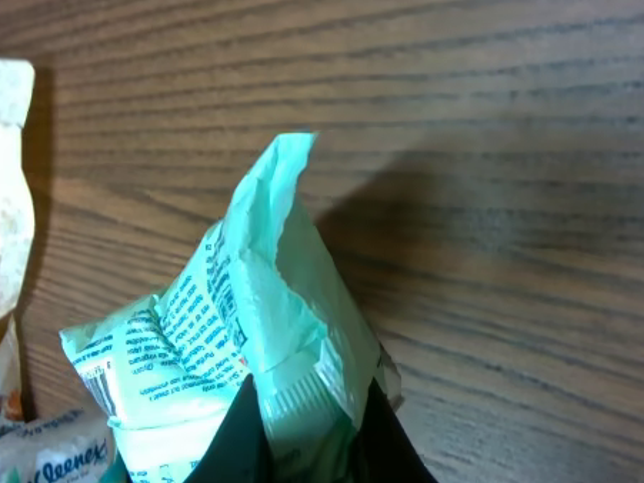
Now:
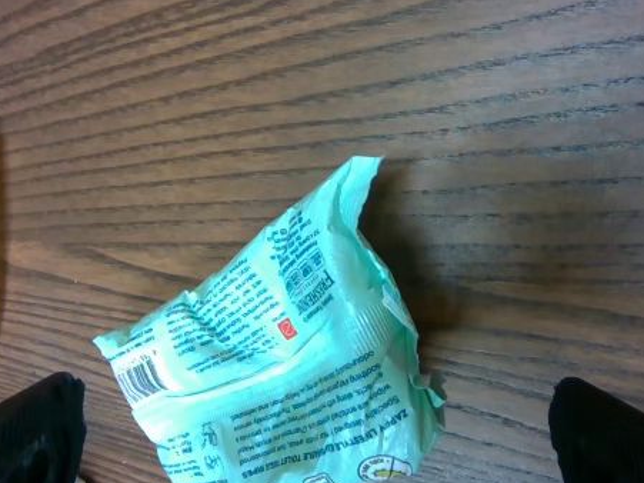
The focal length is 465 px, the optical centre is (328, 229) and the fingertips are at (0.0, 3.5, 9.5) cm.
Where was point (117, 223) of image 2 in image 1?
[166, 167]
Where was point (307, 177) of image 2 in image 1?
[365, 132]
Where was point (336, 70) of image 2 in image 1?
[407, 24]
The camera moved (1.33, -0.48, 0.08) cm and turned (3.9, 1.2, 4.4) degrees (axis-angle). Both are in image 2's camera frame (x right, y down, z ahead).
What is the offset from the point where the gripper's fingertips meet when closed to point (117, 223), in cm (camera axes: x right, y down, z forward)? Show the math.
Match in image 1: (166, 167)
Lens distortion: small
With the camera's turn undone = (166, 167) rotated by (-3.9, -1.2, -4.4) degrees = (153, 212)
Parallax in x = 153 - 117 = 36 px
Pixels from centre = 153 - 328 = -175 px
Depth = (focal length * move right - pixels from centre * move ahead) / parallax = (465 * 1.33 - (-175) * 0.08) / 36 = (618.45 - (-14)) / 36 = 632.45 / 36 = 17.6 cm
Right of the camera = (x - centre x) * depth / focal length = (117 - 328) * 17.6 / 465 = -8.0 cm
Down from the camera = (y - centre y) * depth / focal length = (223 - 229) * 17.6 / 465 = -0.2 cm
Offset = (right, down, depth) - fingertips = (-8.0, -0.2, 17.6) - (0.0, 3.5, 9.5) = (-8.0, -3.7, 8.1) cm
Would the fingertips close on that exact spot? no
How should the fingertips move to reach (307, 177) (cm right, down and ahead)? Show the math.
Match in image 1: (365, 132)
Lens distortion: small
With the camera's turn undone = (365, 132) rotated by (-3.9, -1.2, -4.4) degrees = (349, 163)
Parallax in x = 349 - 307 = 42 px
Pixels from centre = 349 - 328 = 21 px
Depth = (focal length * move right - pixels from centre * move ahead) / parallax = (465 * 1.33 - 21 * 0.08) / 42 = (618.45 - 1.68) / 42 = 616.77 / 42 = 14.7 cm
Right of the camera = (x - centre x) * depth / focal length = (307 - 328) * 14.7 / 465 = -0.7 cm
Down from the camera = (y - centre y) * depth / focal length = (177 - 229) * 14.7 / 465 = -1.6 cm
Offset = (right, down, depth) - fingertips = (-0.7, -1.6, 14.7) - (0.0, 3.5, 9.5) = (-0.7, -5.1, 5.2) cm
Would the fingertips close on that exact spot? no
